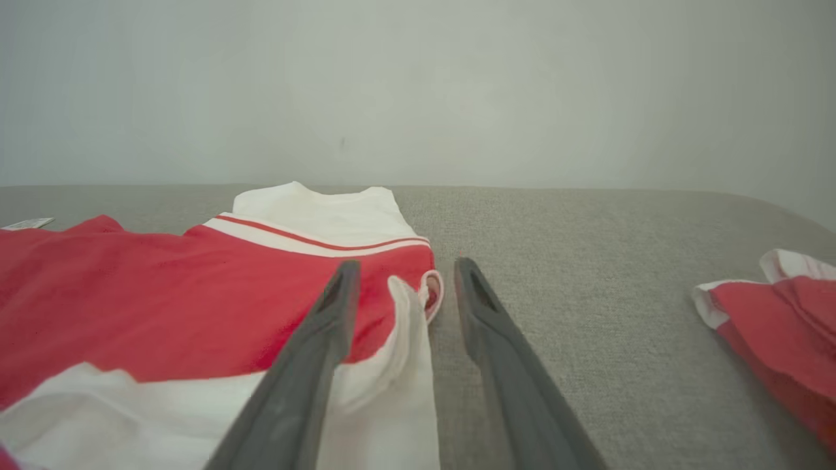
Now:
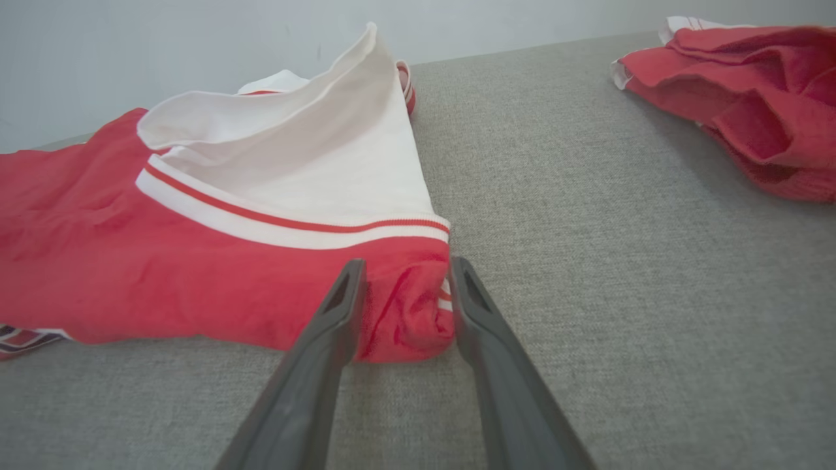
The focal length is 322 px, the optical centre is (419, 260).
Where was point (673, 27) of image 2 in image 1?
[785, 267]
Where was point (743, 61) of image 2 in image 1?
out of view
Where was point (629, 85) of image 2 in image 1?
[722, 328]
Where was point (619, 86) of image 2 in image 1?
[706, 320]
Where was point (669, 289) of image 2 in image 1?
out of view
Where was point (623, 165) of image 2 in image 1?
out of view
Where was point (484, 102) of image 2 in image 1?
[530, 307]
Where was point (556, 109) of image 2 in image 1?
[628, 350]
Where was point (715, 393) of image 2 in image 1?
out of view
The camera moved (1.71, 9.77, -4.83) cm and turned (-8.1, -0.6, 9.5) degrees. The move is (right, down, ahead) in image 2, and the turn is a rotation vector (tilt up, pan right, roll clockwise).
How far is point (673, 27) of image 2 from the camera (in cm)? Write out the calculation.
Same point in image 1: (785, 267)
Lens distortion: too large to triangulate
Depth by eye ≈ 19.0 cm
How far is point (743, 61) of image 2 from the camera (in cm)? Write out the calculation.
Same point in image 1: out of view, so can't triangulate
Depth by eye ≈ 13.1 cm
